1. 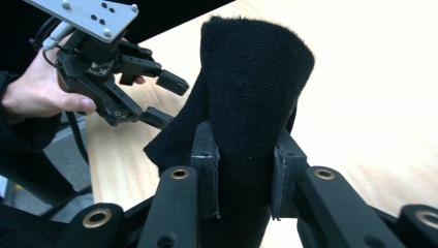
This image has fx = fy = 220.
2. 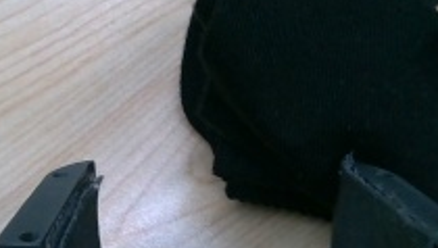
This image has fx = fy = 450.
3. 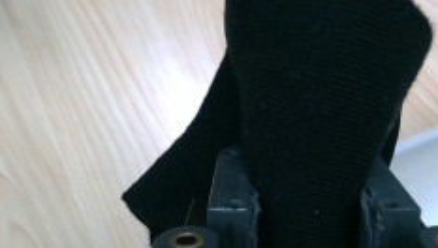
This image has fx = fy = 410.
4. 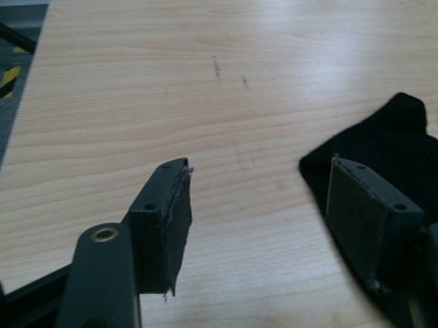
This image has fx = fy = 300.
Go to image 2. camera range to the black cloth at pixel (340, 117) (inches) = 4.1
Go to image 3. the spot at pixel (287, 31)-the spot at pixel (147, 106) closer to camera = spot at pixel (287, 31)
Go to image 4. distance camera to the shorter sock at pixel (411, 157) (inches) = 7.3
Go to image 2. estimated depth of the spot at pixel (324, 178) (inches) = 4.2
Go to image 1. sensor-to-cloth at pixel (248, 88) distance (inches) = 2.9
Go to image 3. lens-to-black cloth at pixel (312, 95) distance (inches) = 2.9
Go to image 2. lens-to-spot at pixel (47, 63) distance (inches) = 6.1
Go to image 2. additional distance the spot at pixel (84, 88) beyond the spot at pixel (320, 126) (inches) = 1.8
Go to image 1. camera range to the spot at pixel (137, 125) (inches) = 12.5
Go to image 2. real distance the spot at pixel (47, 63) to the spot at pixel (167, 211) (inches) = 2.7
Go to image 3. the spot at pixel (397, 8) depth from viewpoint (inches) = 2.7
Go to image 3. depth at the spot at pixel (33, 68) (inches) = 14.9
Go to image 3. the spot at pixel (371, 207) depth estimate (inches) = 3.0
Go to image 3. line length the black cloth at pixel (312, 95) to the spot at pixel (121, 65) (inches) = 12.8
